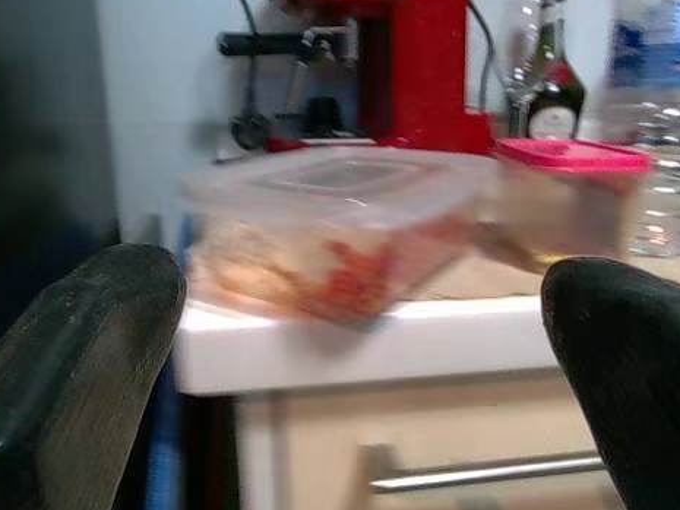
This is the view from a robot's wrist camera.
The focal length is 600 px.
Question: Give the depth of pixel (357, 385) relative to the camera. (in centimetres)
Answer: about 33.4 cm

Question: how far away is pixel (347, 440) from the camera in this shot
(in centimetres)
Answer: about 34.6 cm

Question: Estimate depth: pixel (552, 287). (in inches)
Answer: about 4.0 in

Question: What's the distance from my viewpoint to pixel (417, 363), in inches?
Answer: about 12.9 in

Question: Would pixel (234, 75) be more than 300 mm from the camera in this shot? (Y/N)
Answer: Y

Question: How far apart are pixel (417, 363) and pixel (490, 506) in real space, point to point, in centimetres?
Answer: about 12.1 cm

